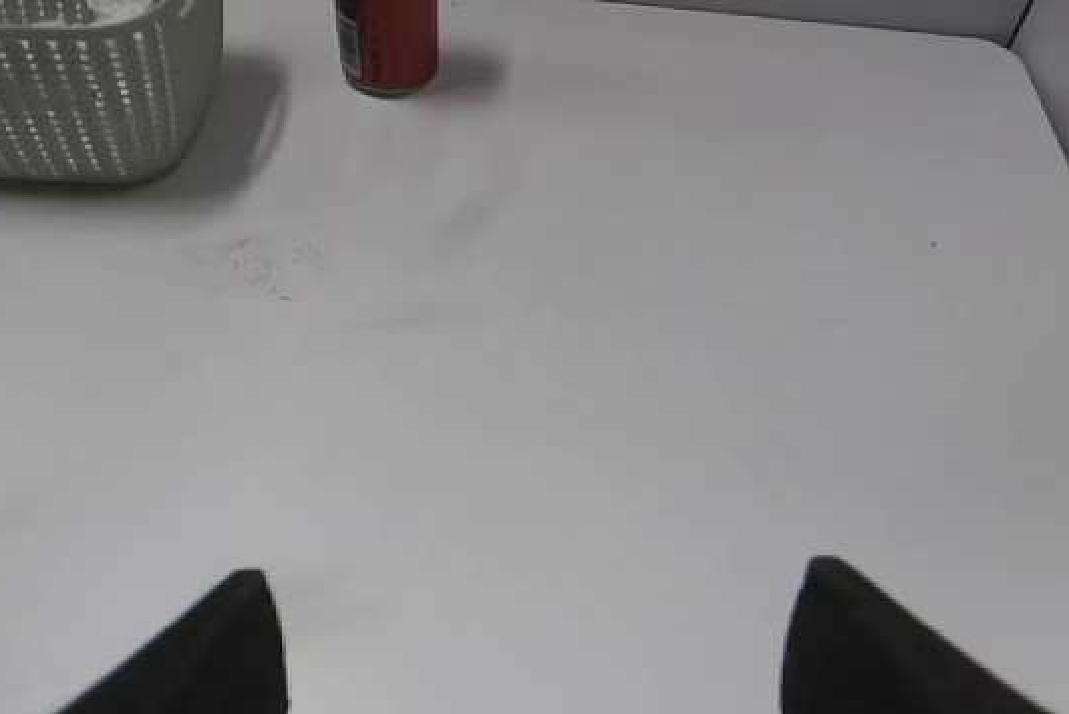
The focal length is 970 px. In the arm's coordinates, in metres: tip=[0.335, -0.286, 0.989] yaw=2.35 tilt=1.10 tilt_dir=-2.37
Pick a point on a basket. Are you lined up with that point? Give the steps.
Basket: pixel (44, 90)
Going straight down, the gripper lands: below the image
Error right in the image ≈ -0.205 m
Error up in the image ≈ 0.329 m
Image right, in the arm's axes = (cos(yaw), sin(yaw)) = (cos(2.35), sin(2.35)) = (-0.703, 0.711)
Image up, in the arm's axes = (-sin(yaw), cos(yaw)) = (-0.711, -0.703)
Move = error right × image right + error up × image up = -0.205 × (-0.703, 0.711) + 0.329 × (-0.711, -0.703) = (-0.090, -0.377) m
New position = tip + move = (0.335, -0.286) + (-0.090, -0.377) = (0.245, -0.663) m
Distance to move = √((-0.090)² + (-0.377)²) = 0.388 m
Lined up (within 0.02 m)? 0.388 ≥ 0.02, so no
